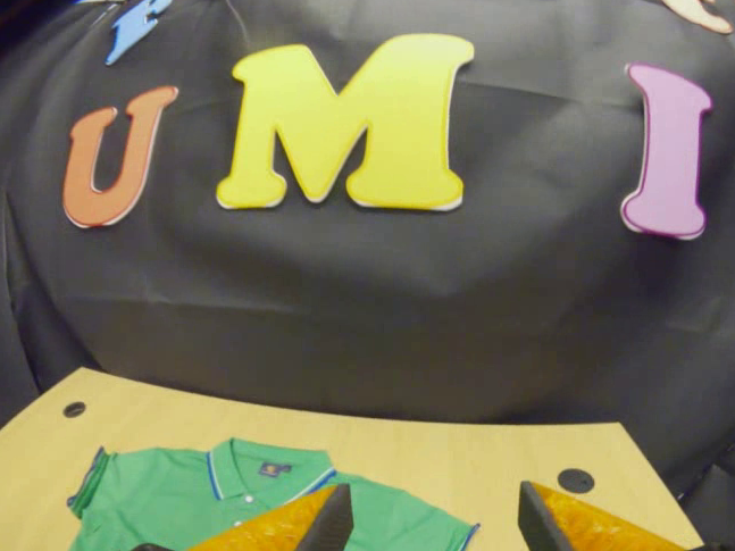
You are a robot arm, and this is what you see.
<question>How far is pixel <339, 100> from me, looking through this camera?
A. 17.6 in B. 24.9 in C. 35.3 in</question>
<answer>A</answer>
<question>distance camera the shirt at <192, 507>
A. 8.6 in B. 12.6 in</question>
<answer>B</answer>
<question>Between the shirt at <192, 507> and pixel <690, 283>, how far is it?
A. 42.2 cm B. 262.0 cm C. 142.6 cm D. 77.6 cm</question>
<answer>D</answer>
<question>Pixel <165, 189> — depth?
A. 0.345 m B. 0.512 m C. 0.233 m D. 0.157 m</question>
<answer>B</answer>
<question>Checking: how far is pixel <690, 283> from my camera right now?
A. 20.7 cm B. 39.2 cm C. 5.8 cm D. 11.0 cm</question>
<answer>B</answer>
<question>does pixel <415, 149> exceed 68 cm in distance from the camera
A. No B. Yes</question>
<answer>A</answer>
